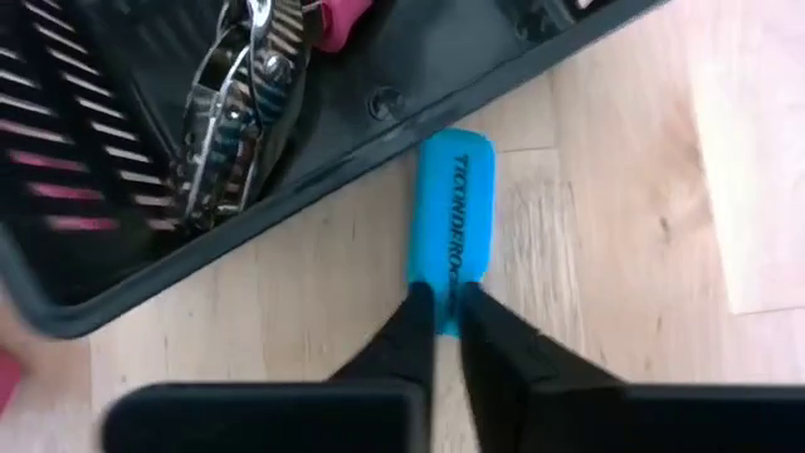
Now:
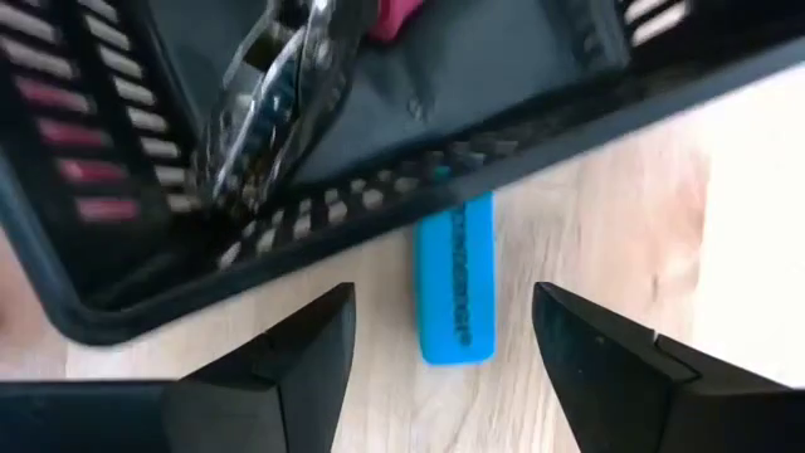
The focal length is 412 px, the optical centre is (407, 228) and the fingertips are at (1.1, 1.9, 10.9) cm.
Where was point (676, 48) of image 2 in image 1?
out of view
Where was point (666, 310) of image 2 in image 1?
[683, 249]
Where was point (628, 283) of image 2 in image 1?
[635, 230]
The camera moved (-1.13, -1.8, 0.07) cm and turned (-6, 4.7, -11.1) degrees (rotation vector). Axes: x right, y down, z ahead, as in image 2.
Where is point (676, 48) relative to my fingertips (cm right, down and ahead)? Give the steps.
In image 1: out of view, so can't triangulate
Depth ≈ 10.7 cm
Right of the camera = (x − centre x) × depth / focal length = (676 − 407) × 10.7 / 412 = 7.0 cm
Down from the camera = (y − centre y) × depth / focal length = (48 − 228) × 10.7 / 412 = -4.7 cm
From the fingertips = (right, down, depth) − fingertips = (7.0, -4.7, 10.7) − (1.1, 1.9, 10.9) = (5.9, -6.6, -0.2) cm
Between the fingers? no
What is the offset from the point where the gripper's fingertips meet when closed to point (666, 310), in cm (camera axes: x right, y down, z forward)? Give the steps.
In image 1: (683, 249)
Lens distortion: small
Without the rotation = (683, 249) rotated by (6, -4.7, 11.1) degrees = (631, 253)
Disparity in y = 253 − 310 = -57 px
Pixels from centre = 253 − 228 = 25 px
Depth = (focal length × move down − pixels from centre × move ahead) / disparity = (412 × (-1.8) − 25 × 0.07) / (-57) = (-741.6 − 1.75) / (-57) = -743.35 / (-57) = 13.0 cm
Right of the camera = (x − centre x) × depth / focal length = (666 − 407) × 13.0 / 412 = 8.2 cm
Down from the camera = (y − centre y) × depth / focal length = (310 − 228) × 13.0 / 412 = 2.6 cm
From the fingertips = (right, down, depth) − fingertips = (8.2, 2.6, 13.0) − (1.1, 1.9, 10.9) = (7.1, 0.7, 2.1) cm
Between the fingers? no
